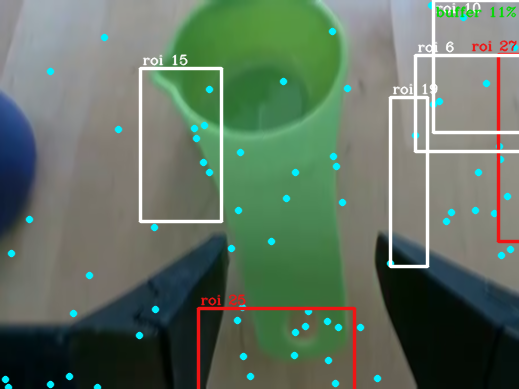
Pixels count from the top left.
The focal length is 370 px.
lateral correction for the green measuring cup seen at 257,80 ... Left.
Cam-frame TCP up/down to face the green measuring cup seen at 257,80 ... Up.
